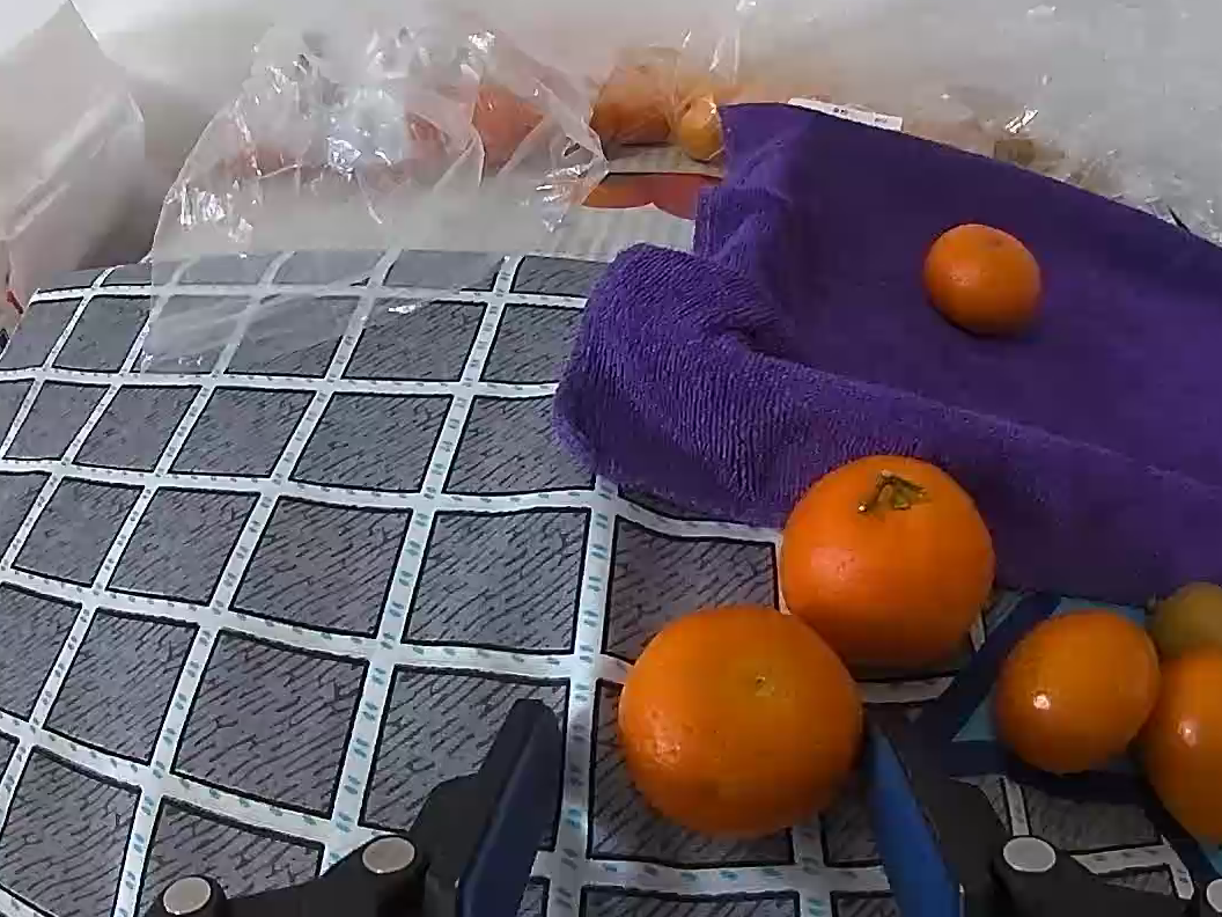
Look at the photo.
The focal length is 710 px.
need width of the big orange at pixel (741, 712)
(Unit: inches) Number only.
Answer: 1.5
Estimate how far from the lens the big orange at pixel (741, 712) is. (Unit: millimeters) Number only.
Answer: 101
